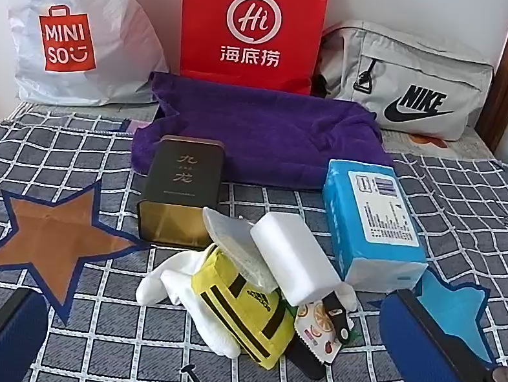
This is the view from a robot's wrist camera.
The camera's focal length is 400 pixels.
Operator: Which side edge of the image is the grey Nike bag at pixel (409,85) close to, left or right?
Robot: Right.
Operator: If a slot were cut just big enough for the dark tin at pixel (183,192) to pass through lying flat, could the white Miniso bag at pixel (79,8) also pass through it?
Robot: No.
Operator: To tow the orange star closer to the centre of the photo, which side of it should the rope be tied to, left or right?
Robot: Right.
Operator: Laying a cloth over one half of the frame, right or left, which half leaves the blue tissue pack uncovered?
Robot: Left.
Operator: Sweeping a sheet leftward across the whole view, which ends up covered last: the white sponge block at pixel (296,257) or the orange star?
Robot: The orange star.
